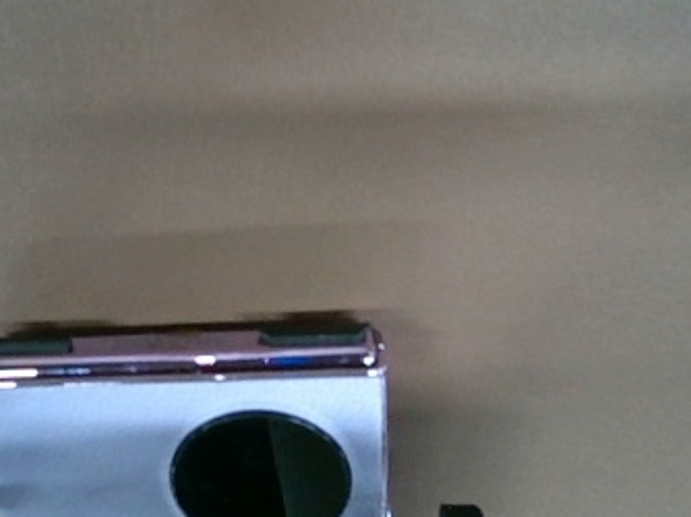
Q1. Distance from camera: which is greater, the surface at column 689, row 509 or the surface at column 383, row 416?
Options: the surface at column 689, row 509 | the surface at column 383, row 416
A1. the surface at column 689, row 509

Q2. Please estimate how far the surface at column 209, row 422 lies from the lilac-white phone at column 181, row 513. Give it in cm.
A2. 2.2 cm

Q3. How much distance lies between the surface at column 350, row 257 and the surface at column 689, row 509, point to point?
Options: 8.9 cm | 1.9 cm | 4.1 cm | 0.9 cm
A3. 8.9 cm

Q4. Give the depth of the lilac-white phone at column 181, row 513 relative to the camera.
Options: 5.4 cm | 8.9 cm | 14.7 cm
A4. 14.7 cm

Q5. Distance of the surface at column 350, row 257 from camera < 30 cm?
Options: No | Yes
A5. Yes

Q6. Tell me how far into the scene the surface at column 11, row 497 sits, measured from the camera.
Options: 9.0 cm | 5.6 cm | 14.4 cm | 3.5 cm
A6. 14.4 cm

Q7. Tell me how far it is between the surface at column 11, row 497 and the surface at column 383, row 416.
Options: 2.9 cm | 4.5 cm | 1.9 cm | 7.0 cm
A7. 7.0 cm

